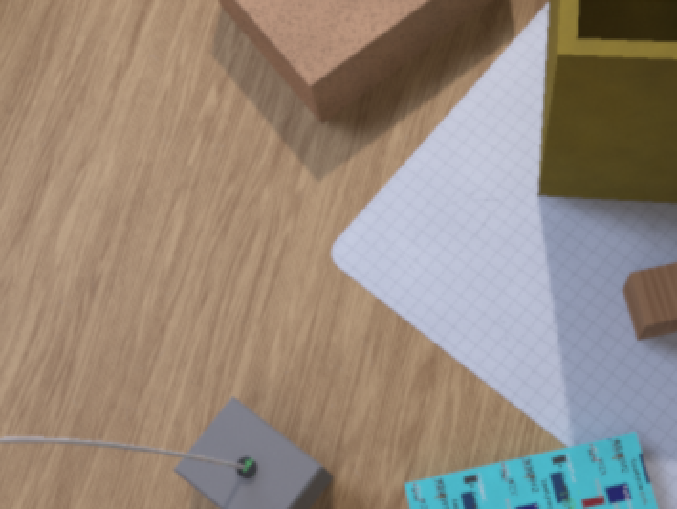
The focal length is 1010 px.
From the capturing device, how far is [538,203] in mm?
832

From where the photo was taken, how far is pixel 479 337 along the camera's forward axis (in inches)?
31.46

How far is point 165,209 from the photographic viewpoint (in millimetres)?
876

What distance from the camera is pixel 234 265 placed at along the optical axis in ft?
2.787

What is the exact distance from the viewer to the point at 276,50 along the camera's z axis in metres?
0.849
